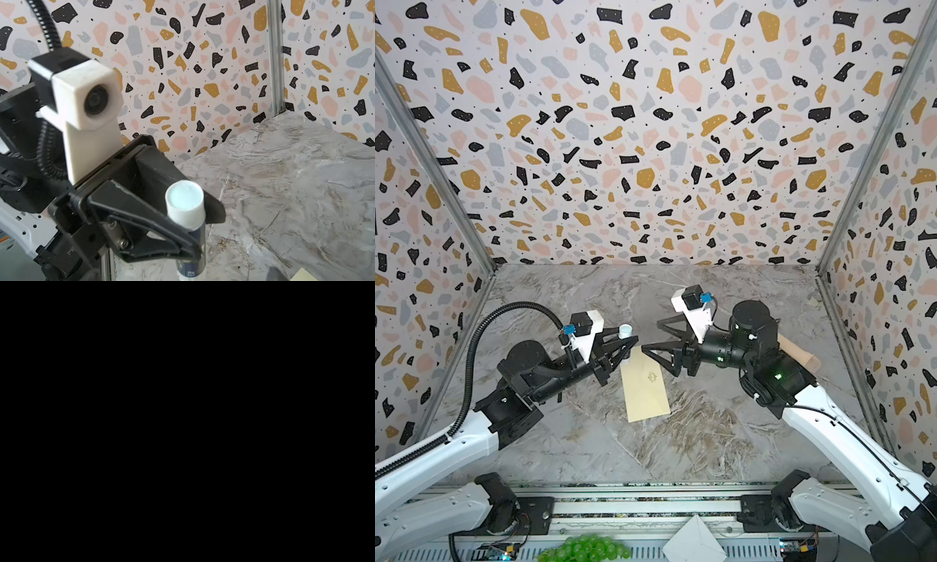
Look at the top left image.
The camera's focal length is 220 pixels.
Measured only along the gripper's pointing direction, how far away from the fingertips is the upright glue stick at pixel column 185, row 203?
4.1 cm
